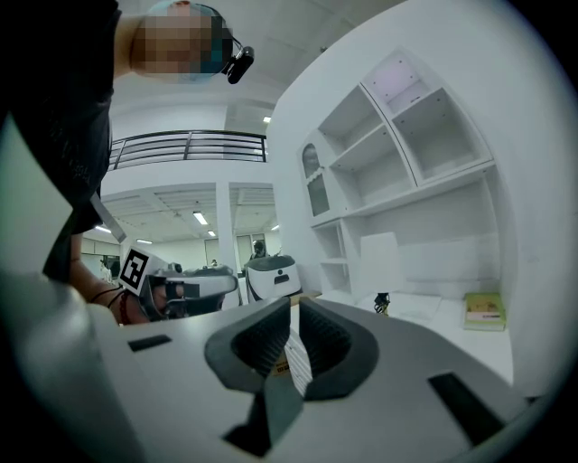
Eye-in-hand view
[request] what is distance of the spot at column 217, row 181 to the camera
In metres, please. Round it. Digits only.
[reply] 2.0
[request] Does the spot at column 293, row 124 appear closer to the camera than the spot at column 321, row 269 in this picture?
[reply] no
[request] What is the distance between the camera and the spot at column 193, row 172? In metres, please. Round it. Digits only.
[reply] 1.9
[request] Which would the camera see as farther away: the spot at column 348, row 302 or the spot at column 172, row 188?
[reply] spot at column 172, row 188
